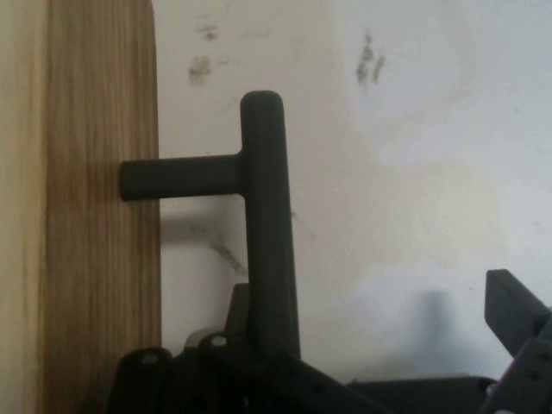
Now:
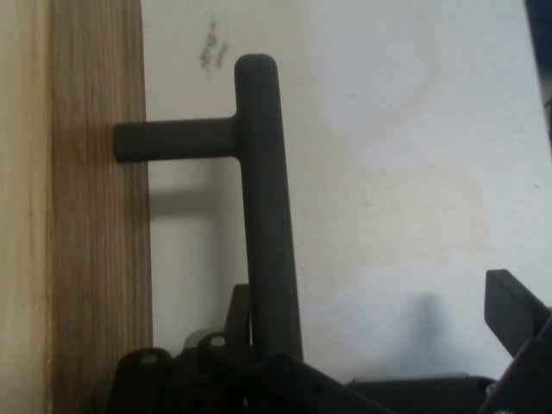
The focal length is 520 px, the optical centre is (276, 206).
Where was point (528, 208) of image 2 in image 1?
out of view
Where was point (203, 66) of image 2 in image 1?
[360, 80]
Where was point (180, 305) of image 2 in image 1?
[347, 324]
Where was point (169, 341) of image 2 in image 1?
[337, 360]
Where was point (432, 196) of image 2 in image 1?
out of view
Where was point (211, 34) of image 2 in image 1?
[367, 47]
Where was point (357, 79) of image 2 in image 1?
[521, 92]
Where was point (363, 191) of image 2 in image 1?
[532, 209]
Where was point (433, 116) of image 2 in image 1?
out of view
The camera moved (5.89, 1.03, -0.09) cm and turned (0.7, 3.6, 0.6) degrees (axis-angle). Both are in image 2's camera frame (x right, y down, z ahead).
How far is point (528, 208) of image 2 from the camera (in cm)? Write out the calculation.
Match in image 1: out of view, so can't triangulate
Depth by eye ≈ 24.3 cm
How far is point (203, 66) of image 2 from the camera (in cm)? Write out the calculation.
Match in image 1: (360, 80)
Lens distortion: small
With the camera's turn undone = (360, 80) rotated by (-0.7, -3.6, -0.6) degrees = (325, 87)
Shift in x = 325 - 203 = 122 px
Pixels from centre = 325 - 276 = 49 px
Depth = (focal length · move right - pixels from centre · move ahead) / shift = (520 · 5.89 - 49 · (-0.09)) / 122 = (3062.8 - (-4.41)) / 122 = 3067.21 / 122 = 25.1 cm
